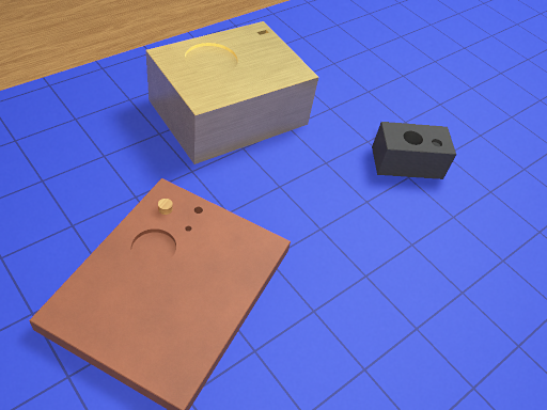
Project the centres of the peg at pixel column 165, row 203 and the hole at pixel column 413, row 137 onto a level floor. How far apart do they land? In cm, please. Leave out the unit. 23.3
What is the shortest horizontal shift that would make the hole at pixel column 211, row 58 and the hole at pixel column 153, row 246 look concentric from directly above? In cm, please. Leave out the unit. 18.4
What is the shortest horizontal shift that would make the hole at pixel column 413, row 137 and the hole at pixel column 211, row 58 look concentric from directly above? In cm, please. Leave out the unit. 19.8
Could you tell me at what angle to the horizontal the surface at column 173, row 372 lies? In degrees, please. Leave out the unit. 0
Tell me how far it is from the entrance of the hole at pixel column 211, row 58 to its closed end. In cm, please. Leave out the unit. 0.3
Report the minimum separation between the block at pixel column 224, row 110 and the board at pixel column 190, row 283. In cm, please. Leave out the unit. 4.0
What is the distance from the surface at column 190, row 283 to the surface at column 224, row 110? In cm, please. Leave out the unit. 15.4
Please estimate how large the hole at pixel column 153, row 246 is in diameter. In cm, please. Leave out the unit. 3.4
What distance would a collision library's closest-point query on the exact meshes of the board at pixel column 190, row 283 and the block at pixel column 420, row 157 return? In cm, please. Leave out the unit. 12.8
